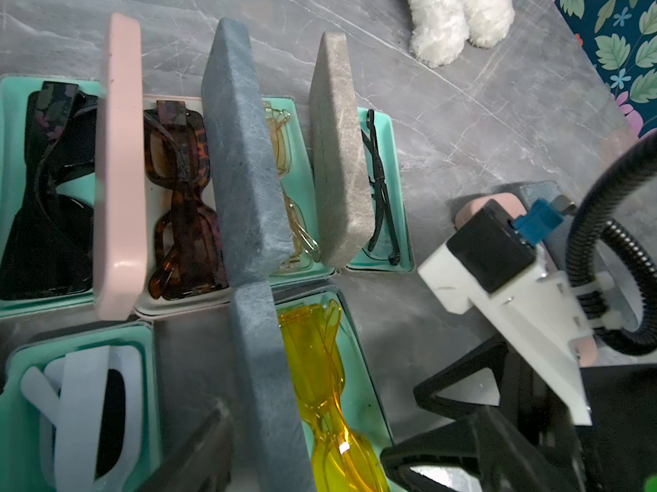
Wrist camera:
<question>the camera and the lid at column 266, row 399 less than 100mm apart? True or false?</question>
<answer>false</answer>
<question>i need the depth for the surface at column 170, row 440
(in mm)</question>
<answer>The surface at column 170, row 440 sits about 195mm away.</answer>
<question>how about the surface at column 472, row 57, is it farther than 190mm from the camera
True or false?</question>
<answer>true</answer>
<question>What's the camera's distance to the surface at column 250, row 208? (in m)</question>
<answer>0.176m from the camera.</answer>
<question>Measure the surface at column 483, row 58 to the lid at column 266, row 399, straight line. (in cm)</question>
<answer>About 50.8cm, straight-line.</answer>
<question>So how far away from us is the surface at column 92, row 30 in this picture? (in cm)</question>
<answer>It's about 28.9cm away.</answer>
